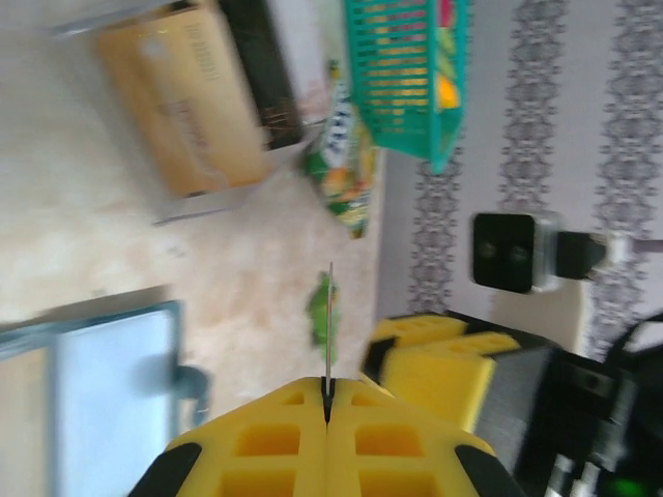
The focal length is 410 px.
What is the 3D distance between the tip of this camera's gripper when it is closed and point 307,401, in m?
0.016

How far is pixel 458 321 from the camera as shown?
0.206 m

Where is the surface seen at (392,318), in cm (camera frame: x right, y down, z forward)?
(3.4, 3.4, 20.7)

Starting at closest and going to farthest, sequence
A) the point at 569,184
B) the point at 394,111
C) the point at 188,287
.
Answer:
the point at 188,287 < the point at 394,111 < the point at 569,184

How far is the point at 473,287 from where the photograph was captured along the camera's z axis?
0.682 metres

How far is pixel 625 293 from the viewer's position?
22.96 inches

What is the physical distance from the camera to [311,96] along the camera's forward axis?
0.831 feet

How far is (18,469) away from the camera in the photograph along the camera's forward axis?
0.165 m

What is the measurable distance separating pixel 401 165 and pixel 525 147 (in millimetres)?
200

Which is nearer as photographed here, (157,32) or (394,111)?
(157,32)

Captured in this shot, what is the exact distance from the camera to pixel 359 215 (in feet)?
1.539

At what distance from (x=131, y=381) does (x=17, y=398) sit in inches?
2.16

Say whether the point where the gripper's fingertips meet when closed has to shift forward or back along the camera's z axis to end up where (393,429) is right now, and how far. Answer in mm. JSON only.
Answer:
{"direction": "back", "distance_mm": 23}

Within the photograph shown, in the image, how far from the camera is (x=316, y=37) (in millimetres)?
245

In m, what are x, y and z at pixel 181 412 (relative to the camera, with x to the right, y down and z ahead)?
(-0.089, 0.100, 0.252)

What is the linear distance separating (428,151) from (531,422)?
1.127ft

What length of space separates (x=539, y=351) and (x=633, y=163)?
0.571m

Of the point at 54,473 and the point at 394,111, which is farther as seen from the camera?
the point at 394,111

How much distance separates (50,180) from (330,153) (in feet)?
0.829

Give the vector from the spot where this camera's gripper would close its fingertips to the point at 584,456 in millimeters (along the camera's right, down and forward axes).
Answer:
(105, 49, 70)

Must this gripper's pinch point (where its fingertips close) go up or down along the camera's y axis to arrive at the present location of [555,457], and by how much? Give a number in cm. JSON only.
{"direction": "down", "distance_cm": 5.2}

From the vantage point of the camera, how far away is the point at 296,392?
8.2cm

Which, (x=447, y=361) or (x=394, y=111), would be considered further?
(x=394, y=111)

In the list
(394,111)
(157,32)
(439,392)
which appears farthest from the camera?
(394,111)

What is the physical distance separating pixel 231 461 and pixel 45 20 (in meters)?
0.199

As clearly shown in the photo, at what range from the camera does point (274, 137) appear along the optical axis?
246 mm

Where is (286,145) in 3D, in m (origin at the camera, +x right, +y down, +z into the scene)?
(-0.023, -0.065, 0.250)
